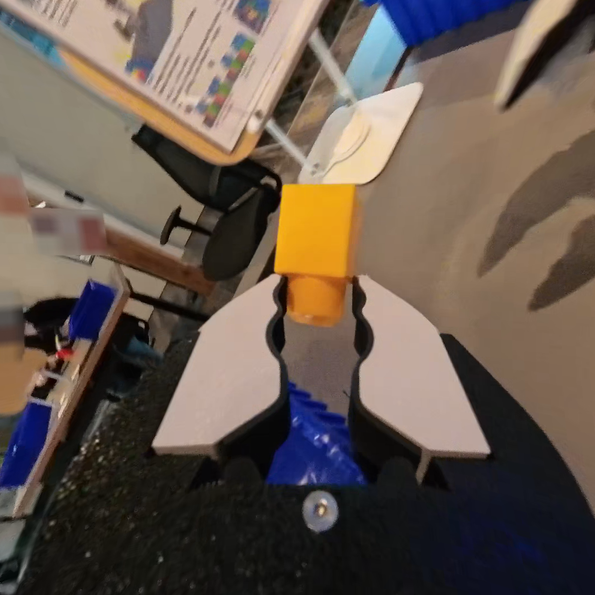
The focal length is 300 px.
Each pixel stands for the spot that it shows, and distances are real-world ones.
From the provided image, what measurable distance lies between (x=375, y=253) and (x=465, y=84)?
243 millimetres

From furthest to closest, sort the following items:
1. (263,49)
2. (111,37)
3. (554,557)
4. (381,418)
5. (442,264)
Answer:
(263,49) → (111,37) → (442,264) → (381,418) → (554,557)

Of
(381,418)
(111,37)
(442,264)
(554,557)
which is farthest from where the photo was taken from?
(111,37)

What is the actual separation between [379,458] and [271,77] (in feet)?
1.548

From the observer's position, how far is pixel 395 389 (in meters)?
0.074

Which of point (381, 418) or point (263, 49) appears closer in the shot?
point (381, 418)

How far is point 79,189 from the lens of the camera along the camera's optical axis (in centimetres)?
313.6

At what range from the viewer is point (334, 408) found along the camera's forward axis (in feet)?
1.138

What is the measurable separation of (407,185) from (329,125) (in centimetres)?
28.9

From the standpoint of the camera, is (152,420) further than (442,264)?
No

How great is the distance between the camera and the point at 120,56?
0.363 metres

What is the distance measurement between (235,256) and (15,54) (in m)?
3.009

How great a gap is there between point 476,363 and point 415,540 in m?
0.051

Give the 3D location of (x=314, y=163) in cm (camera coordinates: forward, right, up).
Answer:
(58.0, 3.6, 25.6)

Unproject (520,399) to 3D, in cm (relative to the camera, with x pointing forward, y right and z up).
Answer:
(22.0, 17.2, -7.9)

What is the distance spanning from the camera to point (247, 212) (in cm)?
153.4

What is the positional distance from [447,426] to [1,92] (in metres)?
4.017

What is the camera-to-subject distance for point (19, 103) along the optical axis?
2.786 m

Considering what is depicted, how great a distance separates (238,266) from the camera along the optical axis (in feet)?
4.717

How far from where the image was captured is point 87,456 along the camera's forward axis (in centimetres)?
6.4

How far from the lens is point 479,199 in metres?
0.304

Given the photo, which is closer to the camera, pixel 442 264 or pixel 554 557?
pixel 554 557

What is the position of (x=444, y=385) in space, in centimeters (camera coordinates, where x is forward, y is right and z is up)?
(7.4, 3.8, -2.2)
